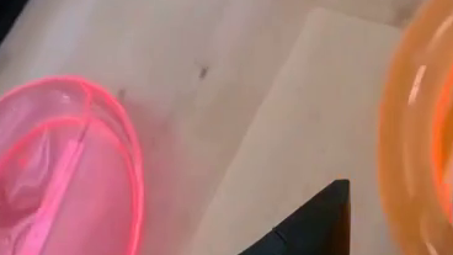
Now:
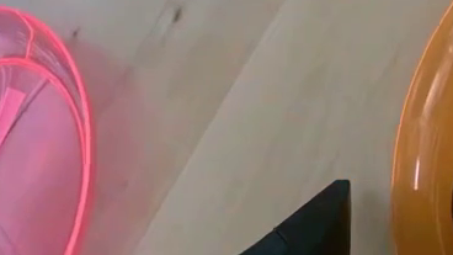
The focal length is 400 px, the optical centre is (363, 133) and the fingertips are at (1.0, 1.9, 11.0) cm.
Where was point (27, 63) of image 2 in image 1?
[86, 119]
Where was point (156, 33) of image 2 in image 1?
[188, 88]
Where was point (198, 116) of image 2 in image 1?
[224, 153]
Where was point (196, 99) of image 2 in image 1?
[222, 138]
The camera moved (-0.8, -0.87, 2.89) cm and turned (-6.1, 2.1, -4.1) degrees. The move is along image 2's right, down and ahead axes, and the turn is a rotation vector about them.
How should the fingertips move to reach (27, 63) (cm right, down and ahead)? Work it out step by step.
Same point in image 1: (86, 119)
Lens distortion: small
Without the rotation = (86, 119) rotated by (6.1, -2.1, 4.1) degrees = (63, 54)
Parallax in x = 63 − 27 = 36 px
Pixels from centre = 63 − 363 = -300 px
Depth = (focal length × move right − pixels from centre × move ahead) ÷ parallax = (400 × (-0.8) − (-300) × 2.89) ÷ 36 = (-320 − (-867)) ÷ 36 = 547 ÷ 36 = 15.2 cm
Right of the camera ≈ -13.0 cm
Down from the camera ≈ -2.7 cm
From the fingertips = (right, down, depth) − fingertips = (-13.0, -2.7, 15.2) − (1.0, 1.9, 11.0) = (-14.0, -4.6, 4.2) cm
Would closing now pinch that exact spot? no
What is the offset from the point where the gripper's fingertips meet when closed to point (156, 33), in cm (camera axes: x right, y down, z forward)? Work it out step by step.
Same point in image 1: (188, 88)
Lens distortion: small
Without the rotation = (188, 88) rotated by (6.1, -2.1, 4.1) degrees = (172, 30)
Parallax in x = 172 − 156 = 16 px
Pixels from centre = 172 − 363 = -191 px
Depth = (focal length × move right − pixels from centre × move ahead) ÷ parallax = (400 × (-0.8) − (-191) × 2.89) ÷ 16 = (-320 − (-551.99)) ÷ 16 = 231.99 ÷ 16 = 14.5 cm
Right of the camera = (x − centre x) × depth ÷ focal length = (156 − 363) × 14.5 ÷ 400 = -7.5 cm
Down from the camera = (y − centre y) × depth ÷ focal length = (33 − 133) × 14.5 ÷ 400 = -3.6 cm
From the fingertips = (right, down, depth) − fingertips = (-7.5, -3.6, 14.5) − (1.0, 1.9, 11.0) = (-8.5, -5.5, 3.5) cm
Would closing now pinch that exact spot? no
